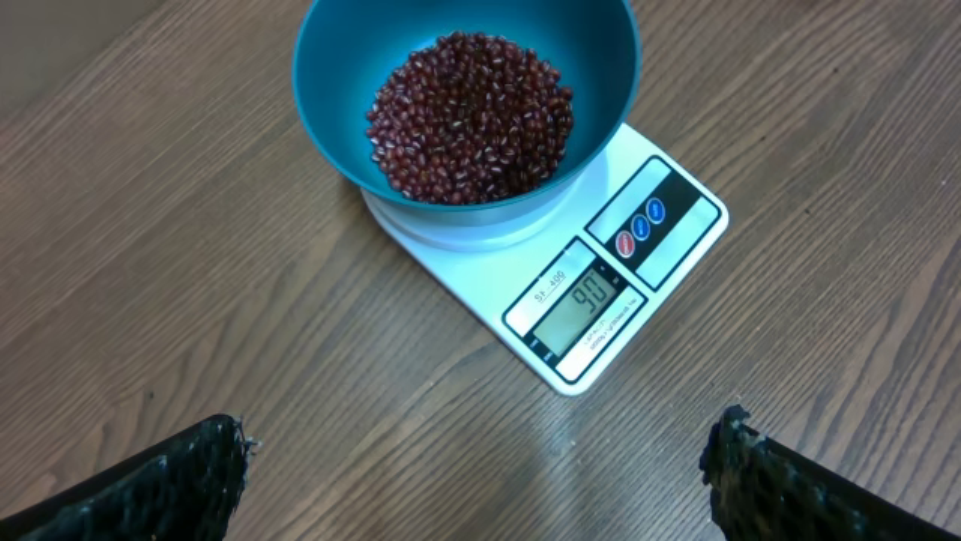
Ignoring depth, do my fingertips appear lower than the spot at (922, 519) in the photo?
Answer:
No.
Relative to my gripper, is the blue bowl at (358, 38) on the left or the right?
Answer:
Left.
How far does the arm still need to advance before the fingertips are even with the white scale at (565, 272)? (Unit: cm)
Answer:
The white scale at (565, 272) is 18.2 cm ahead.
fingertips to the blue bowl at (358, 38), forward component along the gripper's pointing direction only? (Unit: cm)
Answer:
About 23.5 cm, forward only.
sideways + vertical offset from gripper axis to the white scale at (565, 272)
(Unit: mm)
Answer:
The gripper should go 47 mm to the right and 52 mm down.
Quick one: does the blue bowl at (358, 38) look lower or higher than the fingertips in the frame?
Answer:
The blue bowl at (358, 38) is higher in the frame.
